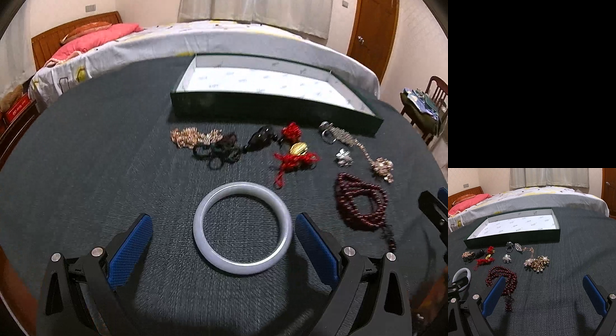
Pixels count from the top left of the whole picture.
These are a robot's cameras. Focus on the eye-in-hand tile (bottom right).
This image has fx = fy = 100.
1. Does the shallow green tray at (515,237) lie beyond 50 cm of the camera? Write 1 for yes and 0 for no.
0
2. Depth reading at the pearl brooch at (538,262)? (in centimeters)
around 18.6 cm
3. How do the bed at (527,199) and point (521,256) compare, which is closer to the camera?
point (521,256)
